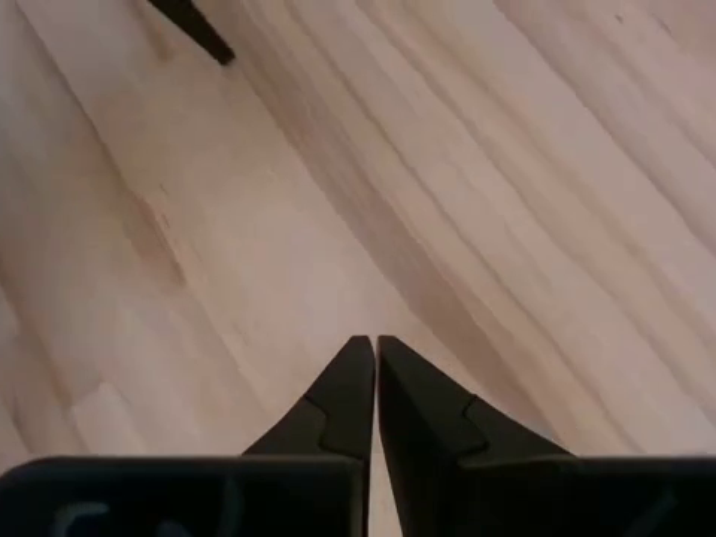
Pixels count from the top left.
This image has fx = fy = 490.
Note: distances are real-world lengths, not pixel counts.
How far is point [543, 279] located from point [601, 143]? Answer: Around 8.0 cm.
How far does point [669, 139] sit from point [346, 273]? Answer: They're about 18.8 cm apart.
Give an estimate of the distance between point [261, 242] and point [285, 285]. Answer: About 3.3 cm apart.
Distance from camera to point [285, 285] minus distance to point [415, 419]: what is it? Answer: About 23.2 cm further away.
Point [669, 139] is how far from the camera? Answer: That's 26.0 cm.
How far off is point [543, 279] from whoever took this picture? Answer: About 27.0 cm from the camera.
